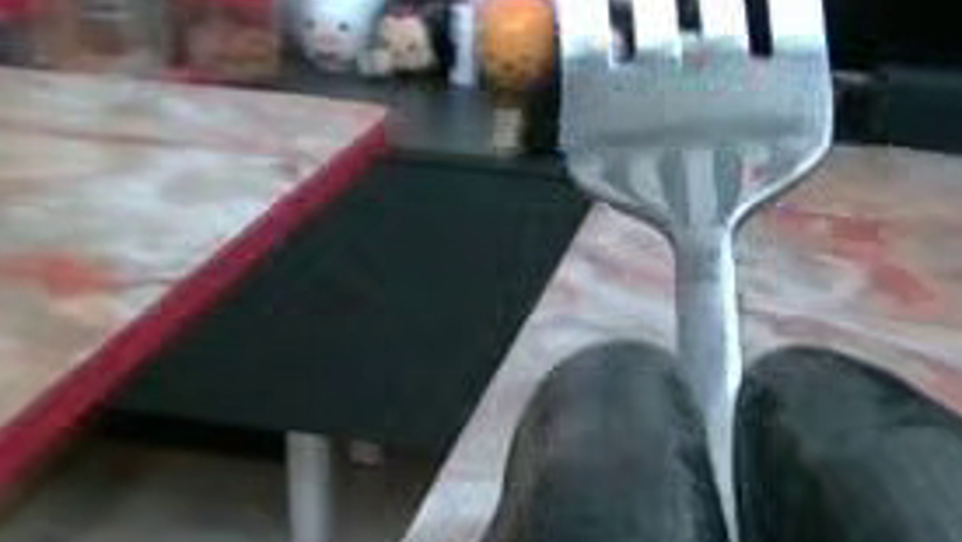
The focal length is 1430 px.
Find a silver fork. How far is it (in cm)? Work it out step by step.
Pixel: (694, 131)
Edges: (566, 100), (832, 88)
Size in the image = sqrt((832 - 566)**2 + (100 - 88)**2) = 266 px
True size ~ 2.3 cm
Distance = focal length * true size / size in the image = 1430 * 2.3 / 266 = 12.4 cm
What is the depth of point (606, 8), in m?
0.13
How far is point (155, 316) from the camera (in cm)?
56.2
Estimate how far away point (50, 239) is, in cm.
62.8
